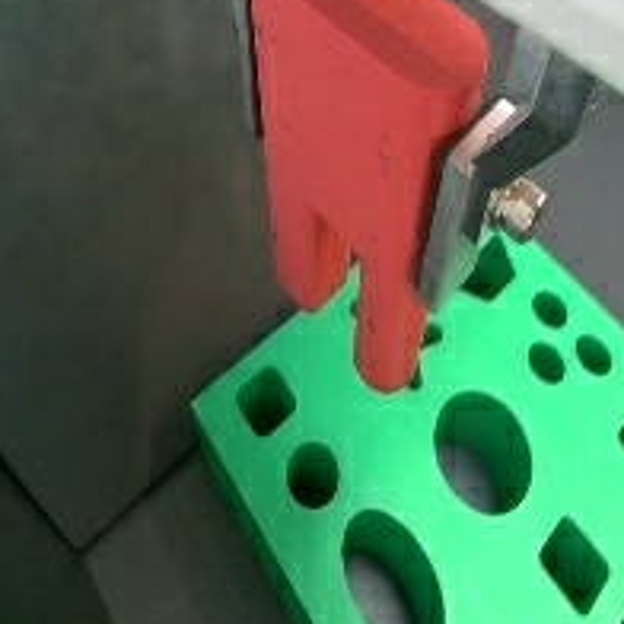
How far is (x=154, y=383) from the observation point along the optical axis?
0.29 metres

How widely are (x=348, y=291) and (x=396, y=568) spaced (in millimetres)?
121

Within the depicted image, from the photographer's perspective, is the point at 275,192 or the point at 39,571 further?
the point at 39,571

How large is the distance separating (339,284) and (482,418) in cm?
14.4

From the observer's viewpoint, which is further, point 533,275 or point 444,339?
point 533,275

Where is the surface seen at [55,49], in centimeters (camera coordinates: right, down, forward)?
(-12.9, -9.9, 24.6)

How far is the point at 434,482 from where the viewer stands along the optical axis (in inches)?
10.05

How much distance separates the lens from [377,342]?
0.536 feet

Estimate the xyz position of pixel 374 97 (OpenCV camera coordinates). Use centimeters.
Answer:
(1.4, -3.6, 10.9)

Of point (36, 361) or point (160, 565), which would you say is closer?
point (36, 361)

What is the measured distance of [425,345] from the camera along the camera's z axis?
31.3 centimetres

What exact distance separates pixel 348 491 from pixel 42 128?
0.671 feet

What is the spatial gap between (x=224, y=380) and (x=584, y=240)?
1.028 feet

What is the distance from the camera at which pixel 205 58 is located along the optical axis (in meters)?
0.29

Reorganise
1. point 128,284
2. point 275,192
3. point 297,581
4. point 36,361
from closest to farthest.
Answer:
point 275,192 < point 297,581 < point 36,361 < point 128,284

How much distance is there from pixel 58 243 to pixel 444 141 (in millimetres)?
217

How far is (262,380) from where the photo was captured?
28.4cm

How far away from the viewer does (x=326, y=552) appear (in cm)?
23.7

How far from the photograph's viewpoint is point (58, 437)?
26.3cm

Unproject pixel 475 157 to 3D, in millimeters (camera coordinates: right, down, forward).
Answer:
(34, -24, 101)

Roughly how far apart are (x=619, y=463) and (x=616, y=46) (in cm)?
25.3

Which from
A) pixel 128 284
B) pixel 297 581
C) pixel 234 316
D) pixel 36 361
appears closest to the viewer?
pixel 297 581

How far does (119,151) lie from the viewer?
0.874 feet
